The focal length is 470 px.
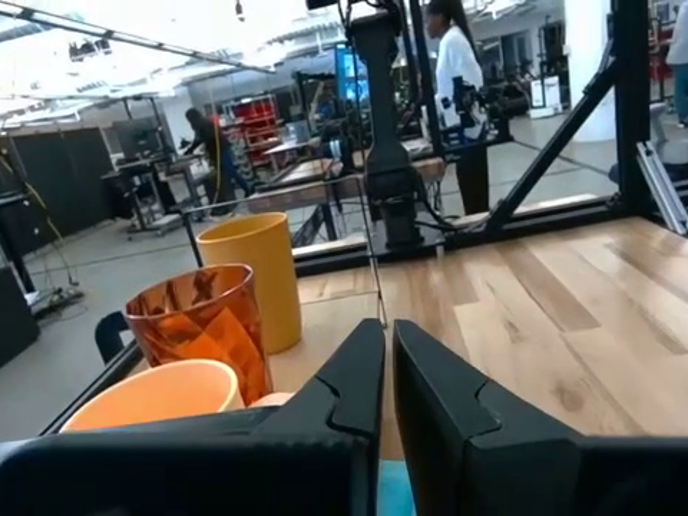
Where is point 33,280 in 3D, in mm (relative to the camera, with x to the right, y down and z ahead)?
(-2642, 189, 3959)

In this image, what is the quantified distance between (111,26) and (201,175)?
159.4 centimetres

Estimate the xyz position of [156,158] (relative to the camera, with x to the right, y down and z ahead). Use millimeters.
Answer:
(-1913, -1020, 4770)

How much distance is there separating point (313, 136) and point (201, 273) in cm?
182.4

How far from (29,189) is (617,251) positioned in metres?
4.121

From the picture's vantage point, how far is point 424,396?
7.6 centimetres

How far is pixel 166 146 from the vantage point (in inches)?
187.06

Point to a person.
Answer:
(457, 58)

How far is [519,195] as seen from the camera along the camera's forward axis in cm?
73.1

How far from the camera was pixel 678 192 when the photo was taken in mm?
698

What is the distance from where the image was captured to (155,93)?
182.09 inches

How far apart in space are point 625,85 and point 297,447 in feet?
2.591

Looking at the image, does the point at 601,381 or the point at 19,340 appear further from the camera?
the point at 19,340

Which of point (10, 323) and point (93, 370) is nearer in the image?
point (93, 370)

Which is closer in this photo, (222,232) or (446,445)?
(446,445)

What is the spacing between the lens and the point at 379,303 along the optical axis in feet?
1.765

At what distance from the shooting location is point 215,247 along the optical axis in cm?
41.1

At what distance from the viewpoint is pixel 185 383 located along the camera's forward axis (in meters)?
0.260
